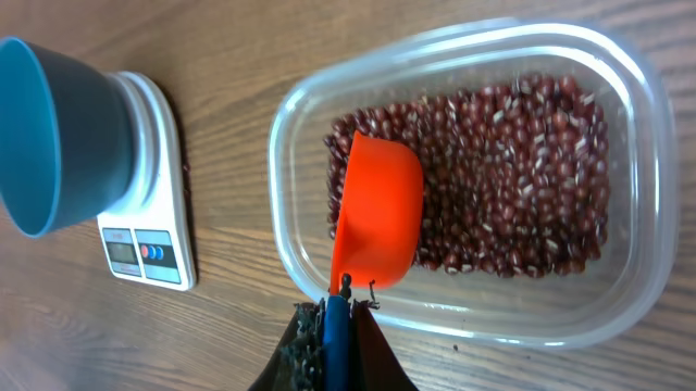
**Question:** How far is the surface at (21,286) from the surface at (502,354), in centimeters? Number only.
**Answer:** 82.4

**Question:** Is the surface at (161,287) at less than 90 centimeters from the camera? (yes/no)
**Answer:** Yes

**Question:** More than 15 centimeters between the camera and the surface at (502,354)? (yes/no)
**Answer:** Yes

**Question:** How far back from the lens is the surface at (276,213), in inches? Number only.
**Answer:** 7.3

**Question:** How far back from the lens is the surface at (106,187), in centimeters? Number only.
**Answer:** 30.0

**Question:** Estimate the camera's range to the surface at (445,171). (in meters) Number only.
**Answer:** 0.177

